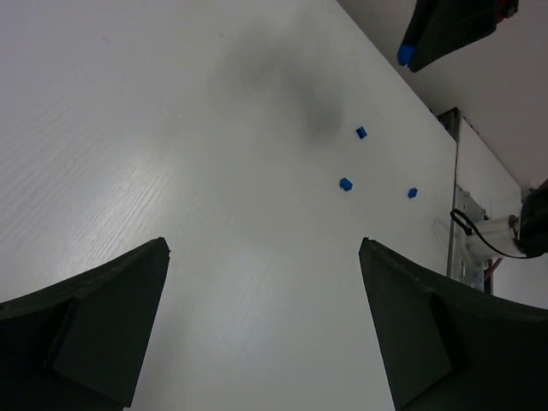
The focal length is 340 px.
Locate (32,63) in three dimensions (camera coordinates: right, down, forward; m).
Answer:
(-0.192, -0.112, 0.262)

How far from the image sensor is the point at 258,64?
0.412 m

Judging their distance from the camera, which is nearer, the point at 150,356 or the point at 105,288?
the point at 105,288

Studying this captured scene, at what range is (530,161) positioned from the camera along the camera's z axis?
2.532 ft

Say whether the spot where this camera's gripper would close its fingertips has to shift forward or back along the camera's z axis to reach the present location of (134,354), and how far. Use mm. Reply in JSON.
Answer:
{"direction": "back", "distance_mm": 33}

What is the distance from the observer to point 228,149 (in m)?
0.350

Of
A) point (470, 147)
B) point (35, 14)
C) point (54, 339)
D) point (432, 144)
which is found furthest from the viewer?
point (470, 147)

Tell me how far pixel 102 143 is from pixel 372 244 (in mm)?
242

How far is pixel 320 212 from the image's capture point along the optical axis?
40.5cm

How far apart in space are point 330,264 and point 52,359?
0.336m

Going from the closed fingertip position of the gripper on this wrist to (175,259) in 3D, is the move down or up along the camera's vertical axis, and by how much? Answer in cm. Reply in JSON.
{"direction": "down", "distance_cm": 2.8}

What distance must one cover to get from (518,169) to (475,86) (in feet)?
0.879

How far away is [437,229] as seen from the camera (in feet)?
1.828

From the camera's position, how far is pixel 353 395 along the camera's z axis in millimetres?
357

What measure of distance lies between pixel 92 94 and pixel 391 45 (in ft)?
1.926

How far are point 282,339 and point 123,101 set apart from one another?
26.6cm

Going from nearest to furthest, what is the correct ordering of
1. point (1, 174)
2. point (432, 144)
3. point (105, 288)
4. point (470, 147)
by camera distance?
point (105, 288) → point (1, 174) → point (432, 144) → point (470, 147)

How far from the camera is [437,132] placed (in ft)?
2.175

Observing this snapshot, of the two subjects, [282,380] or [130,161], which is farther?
[282,380]

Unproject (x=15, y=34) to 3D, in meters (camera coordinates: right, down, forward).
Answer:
(-0.204, -0.134, 0.261)

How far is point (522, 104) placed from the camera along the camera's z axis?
0.674m

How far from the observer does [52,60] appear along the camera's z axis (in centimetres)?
27.1

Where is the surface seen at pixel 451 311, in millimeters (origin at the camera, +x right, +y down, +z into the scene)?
(38, 23, 72)

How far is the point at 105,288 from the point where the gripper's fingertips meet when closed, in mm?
68

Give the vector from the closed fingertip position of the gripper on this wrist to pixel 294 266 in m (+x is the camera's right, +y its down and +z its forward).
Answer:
(0.026, 0.047, 0.210)

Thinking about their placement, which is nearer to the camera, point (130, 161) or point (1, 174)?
point (1, 174)

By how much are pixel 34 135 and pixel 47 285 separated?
11.2 cm
